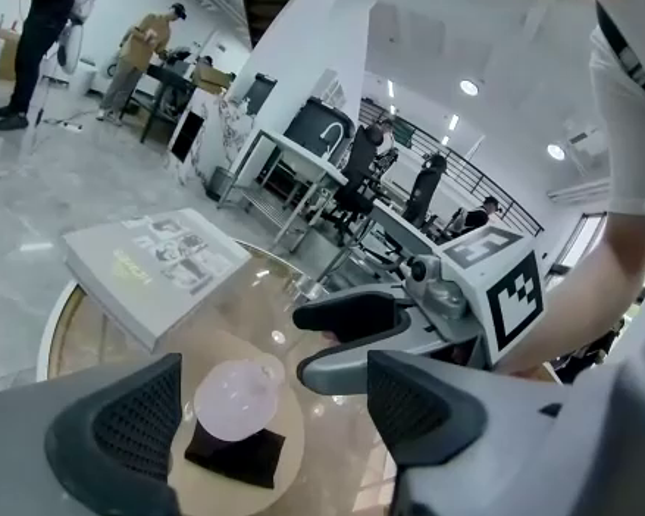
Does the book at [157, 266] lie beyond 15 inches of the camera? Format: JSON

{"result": false}

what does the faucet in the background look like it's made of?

it looks like it's made of shiny metal.

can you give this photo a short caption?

gripper jaws reach over a round table in a bright, busy workspace.

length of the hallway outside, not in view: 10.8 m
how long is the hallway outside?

10.8 m

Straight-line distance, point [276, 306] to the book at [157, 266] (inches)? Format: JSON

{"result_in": 14.7}

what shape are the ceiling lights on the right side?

a couple of them look round.

